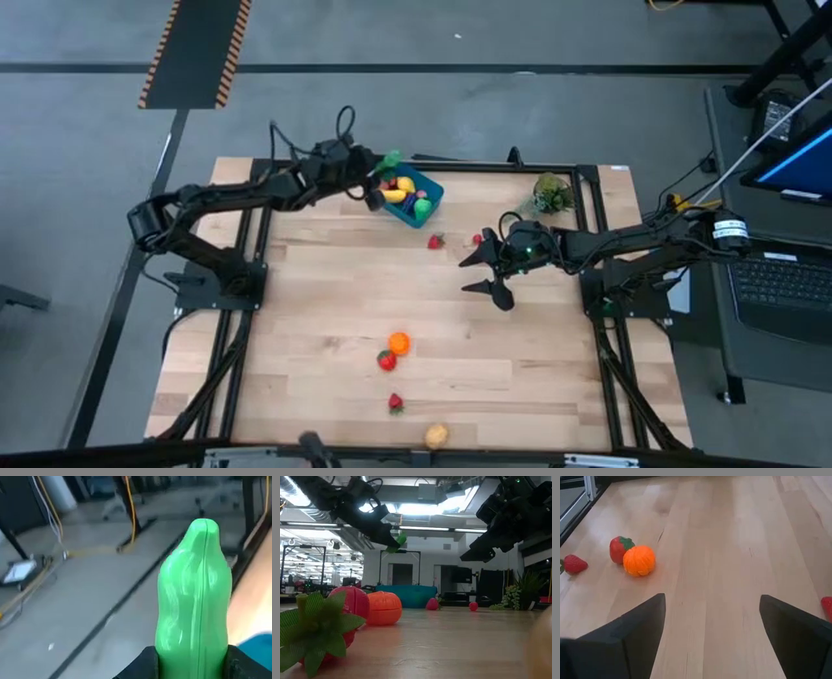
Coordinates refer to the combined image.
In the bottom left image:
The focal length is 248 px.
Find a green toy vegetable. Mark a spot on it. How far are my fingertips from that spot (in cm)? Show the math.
Where the fingertips would meet: at (191, 658), depth ≈ 11.0 cm
Green toy vegetable: at (193, 620), depth ≈ 9.1 cm
Forward = object depth - fingertip depth = 9.1 - 11.0 = -1.9 cm
Right of the fingertips ≈ -0.1 cm
Down from the fingertips ≈ -1.7 cm
Straight-line distance = √(forward² + right² + down²) = √((-1.9)² + (-0.1)² + (-1.7)²) = 2.6 cm
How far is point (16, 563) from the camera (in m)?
3.048
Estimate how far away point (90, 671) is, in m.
1.539
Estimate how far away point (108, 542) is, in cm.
293.5
